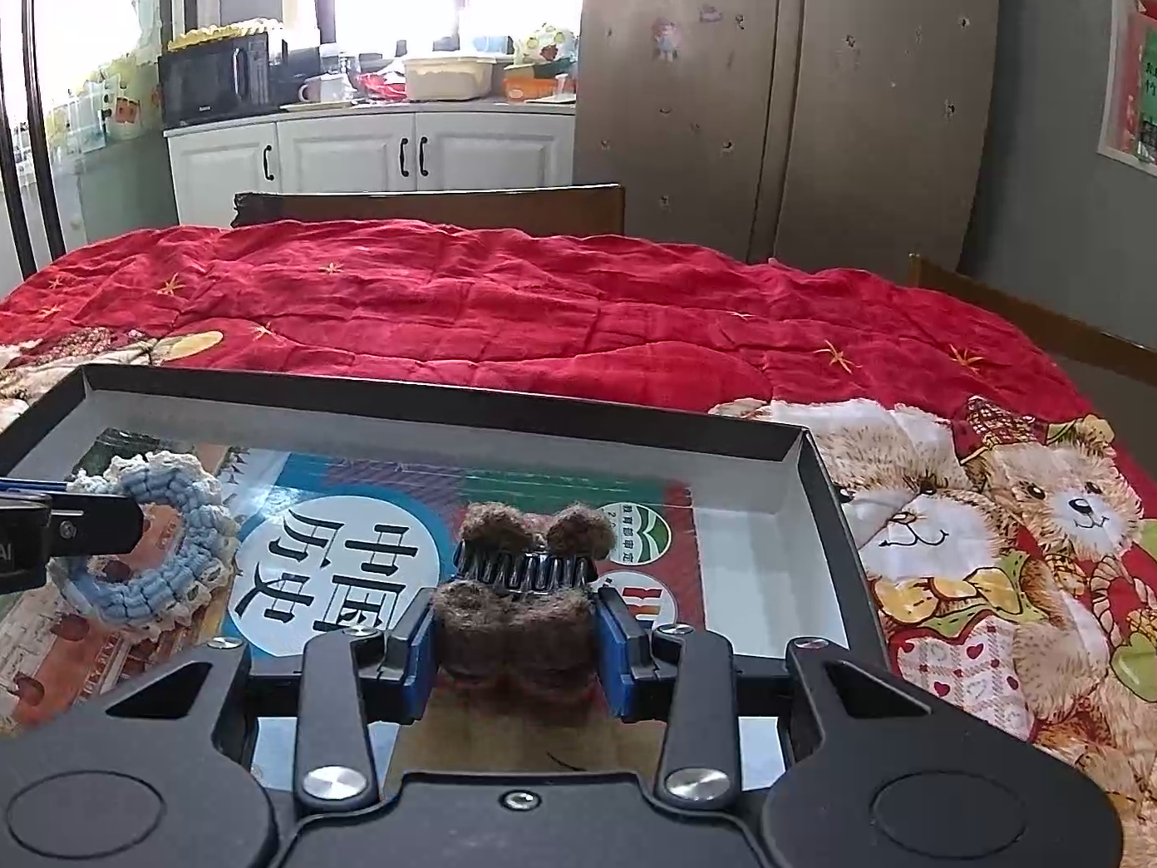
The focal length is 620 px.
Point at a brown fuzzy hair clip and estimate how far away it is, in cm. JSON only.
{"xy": [511, 625], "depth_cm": 12.2}
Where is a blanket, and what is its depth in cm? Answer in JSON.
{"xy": [1023, 558], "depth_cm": 20.1}
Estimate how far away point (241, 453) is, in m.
0.238
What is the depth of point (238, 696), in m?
0.074
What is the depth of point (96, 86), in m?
1.387
